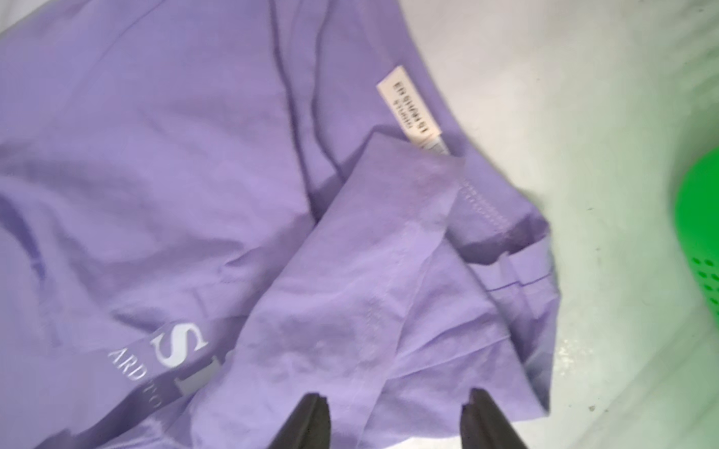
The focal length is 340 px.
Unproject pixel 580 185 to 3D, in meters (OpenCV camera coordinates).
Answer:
(0.123, -0.020, 0.178)

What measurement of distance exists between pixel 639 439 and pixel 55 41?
0.406 m

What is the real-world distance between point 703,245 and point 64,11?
354 mm

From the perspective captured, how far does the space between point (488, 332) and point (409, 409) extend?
6.6 centimetres

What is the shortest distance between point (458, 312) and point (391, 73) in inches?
5.21

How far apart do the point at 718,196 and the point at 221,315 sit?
0.854 ft

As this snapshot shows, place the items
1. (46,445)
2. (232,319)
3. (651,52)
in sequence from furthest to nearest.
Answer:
(46,445), (232,319), (651,52)

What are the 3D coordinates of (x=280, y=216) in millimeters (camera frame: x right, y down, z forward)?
(-45, -5, 205)

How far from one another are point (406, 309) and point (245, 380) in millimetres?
93

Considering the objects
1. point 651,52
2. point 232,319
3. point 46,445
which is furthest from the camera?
point 46,445

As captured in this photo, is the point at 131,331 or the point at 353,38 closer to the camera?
the point at 353,38

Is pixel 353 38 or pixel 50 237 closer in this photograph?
pixel 353 38

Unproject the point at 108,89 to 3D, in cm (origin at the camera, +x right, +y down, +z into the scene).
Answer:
(-14.4, -7.3, 21.2)

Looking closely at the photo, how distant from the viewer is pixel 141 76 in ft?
0.681

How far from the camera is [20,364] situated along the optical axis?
0.818ft

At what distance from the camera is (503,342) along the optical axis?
0.195m

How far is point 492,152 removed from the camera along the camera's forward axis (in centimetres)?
18.4

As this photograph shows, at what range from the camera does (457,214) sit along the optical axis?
0.620 feet

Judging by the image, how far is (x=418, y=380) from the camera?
20.7 centimetres

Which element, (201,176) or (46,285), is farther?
(46,285)

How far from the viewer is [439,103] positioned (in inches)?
7.25

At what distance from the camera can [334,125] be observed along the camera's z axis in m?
0.195

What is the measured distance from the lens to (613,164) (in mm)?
174
